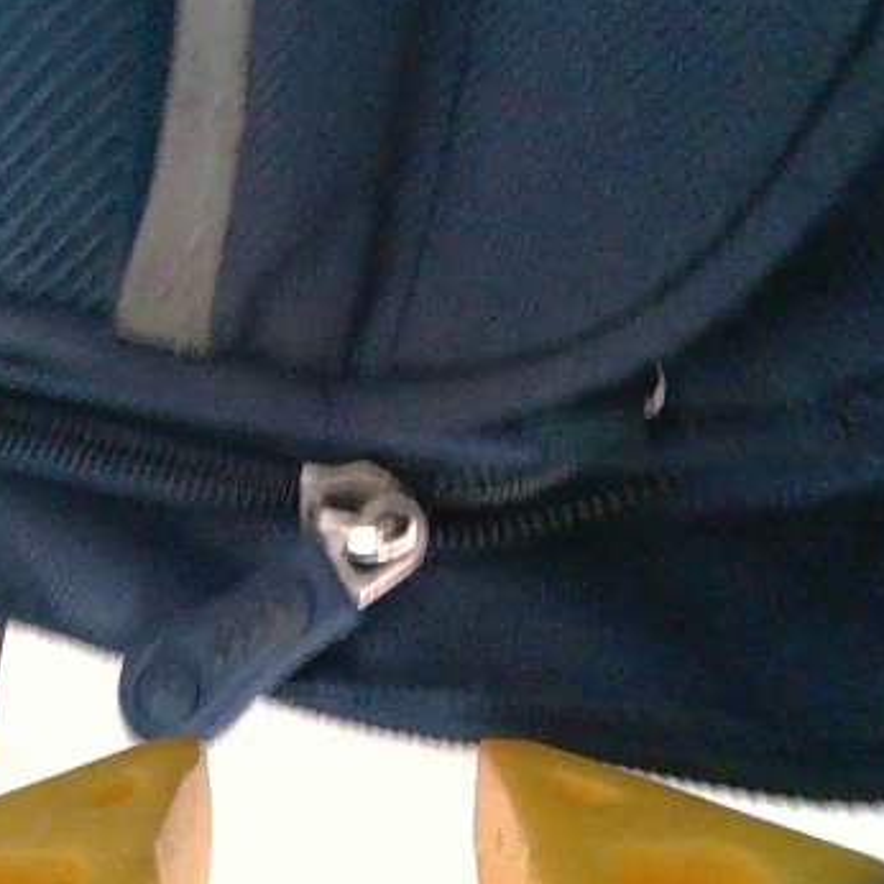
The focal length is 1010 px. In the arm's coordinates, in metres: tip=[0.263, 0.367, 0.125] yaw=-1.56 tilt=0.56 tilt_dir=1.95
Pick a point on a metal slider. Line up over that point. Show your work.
Metal slider: at (361, 522)
Spot straight below the gripper: (453, 620)
Error right in the image ≈ -0.011 m
Error up in the image ≈ 0.010 m
Image right, in the arm's axes = (cos(yaw), sin(yaw)) = (cos(-1.56), sin(-1.56)) = (0.011, -1.000)
Image up, in the arm's axes = (-sin(yaw), cos(yaw)) = (1.000, 0.011)
Move = error right × image right + error up × image up = -0.011 × (0.011, -1.000) + 0.010 × (1.000, 0.011) = (0.010, 0.011) m
New position = tip + move = (0.263, 0.367) + (0.010, 0.011) = (0.273, 0.378) m
Length of the move = √(0.010² + 0.011²) = 0.015 m
Already lined up (within 0.02 m)? 0.015 < 0.02, so yes
